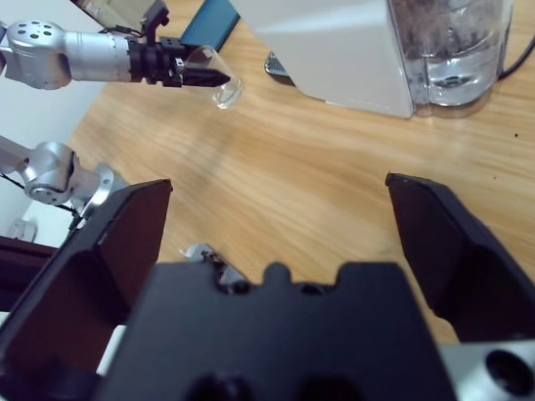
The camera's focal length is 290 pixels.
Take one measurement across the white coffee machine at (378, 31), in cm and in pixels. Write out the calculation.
Physical size ≈ 25.2 cm
Opposite edges: (253, 31), (507, 31)
Size in pixels = 507 - 253 = 254 px
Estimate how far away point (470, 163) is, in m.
0.295
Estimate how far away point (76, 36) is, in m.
0.418
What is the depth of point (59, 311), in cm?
6.3
